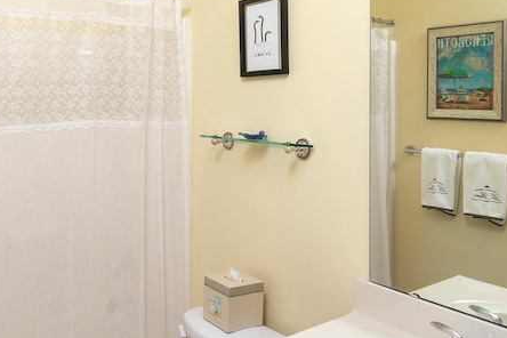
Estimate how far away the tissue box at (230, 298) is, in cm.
158.1
